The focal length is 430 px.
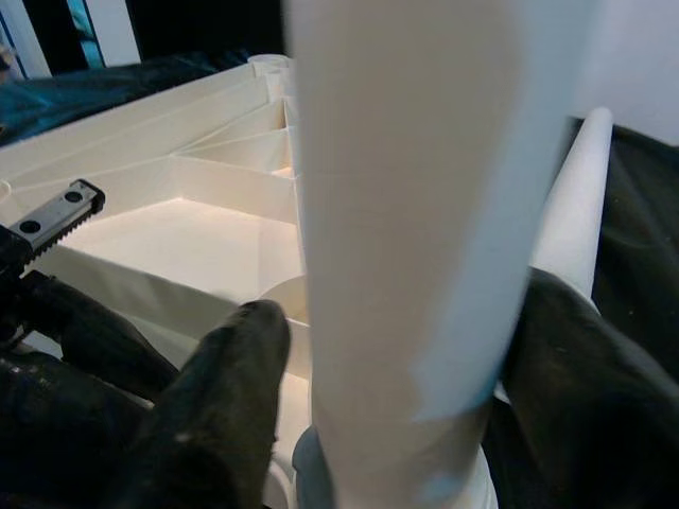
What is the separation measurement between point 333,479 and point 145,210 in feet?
1.001

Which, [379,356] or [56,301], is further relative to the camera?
[56,301]

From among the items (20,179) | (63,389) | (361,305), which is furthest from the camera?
(20,179)

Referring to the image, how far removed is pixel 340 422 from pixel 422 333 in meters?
0.028

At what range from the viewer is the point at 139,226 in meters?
0.321

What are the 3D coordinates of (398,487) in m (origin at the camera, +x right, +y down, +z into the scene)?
(0.011, 0.046, 0.082)

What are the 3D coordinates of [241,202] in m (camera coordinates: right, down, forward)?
(-0.087, -0.041, 0.375)

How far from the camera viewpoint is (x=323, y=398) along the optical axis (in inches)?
3.26

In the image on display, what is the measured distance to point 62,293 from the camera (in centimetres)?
15.6

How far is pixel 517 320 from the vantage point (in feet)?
0.235

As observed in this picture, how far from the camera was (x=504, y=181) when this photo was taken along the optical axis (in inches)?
2.23

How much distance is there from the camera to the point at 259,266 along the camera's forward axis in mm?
309

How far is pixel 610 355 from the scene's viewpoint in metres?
0.061

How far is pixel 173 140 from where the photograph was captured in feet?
1.471

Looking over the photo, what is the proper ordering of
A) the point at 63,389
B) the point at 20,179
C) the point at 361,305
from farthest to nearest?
the point at 20,179
the point at 63,389
the point at 361,305

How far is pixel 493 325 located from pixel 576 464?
0.073 feet

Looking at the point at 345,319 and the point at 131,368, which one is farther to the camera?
the point at 131,368

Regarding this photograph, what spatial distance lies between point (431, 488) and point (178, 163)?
1.145 feet

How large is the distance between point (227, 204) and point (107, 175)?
9.6 cm

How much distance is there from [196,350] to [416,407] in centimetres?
3.8

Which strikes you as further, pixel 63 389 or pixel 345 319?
pixel 63 389

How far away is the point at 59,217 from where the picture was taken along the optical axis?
0.527 ft

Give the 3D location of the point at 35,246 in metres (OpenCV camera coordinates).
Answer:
(-0.107, -0.001, 0.149)
